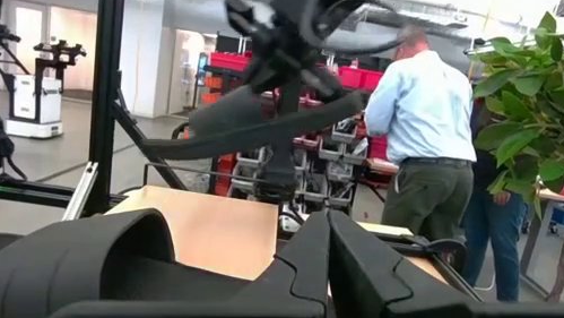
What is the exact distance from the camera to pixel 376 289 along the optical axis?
0.202 feet

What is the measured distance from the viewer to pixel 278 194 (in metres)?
0.760

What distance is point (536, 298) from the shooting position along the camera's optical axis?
2405 millimetres

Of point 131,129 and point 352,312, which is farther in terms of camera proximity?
point 131,129

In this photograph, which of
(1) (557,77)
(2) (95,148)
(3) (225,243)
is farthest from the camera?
(2) (95,148)

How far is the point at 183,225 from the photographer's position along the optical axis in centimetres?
42.7

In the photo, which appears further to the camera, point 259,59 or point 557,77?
point 259,59

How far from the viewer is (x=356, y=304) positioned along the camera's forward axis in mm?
74

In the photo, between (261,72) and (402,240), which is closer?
(261,72)

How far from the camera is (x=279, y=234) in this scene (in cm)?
79.5

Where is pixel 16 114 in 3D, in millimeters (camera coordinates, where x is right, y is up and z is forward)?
(-2844, 471, 3930)

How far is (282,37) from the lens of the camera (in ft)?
1.416

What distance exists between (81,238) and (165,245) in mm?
70

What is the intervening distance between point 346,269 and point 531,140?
0.331 m

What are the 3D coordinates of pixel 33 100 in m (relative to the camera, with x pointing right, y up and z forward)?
(-2.649, 0.625, 3.911)

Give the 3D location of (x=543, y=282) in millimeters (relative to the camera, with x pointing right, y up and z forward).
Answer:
(1942, -917, 2629)

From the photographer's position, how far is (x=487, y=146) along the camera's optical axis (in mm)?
359

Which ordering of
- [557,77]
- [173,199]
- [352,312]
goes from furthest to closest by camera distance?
[173,199] → [557,77] → [352,312]

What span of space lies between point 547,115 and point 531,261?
3.083m

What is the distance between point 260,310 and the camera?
3.4cm

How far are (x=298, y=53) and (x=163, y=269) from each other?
28.6 cm

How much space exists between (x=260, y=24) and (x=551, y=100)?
0.313 metres

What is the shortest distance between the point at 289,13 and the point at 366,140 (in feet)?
6.485
